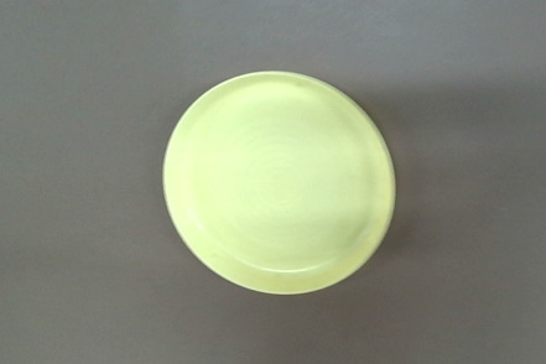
I need the width of the yellow plate near (280, 175). In m, please. Round it.
Answer: 0.19
Tell me the distance from the camera to the yellow plate near (280, 175). In m, please. Round it.
Answer: 0.40
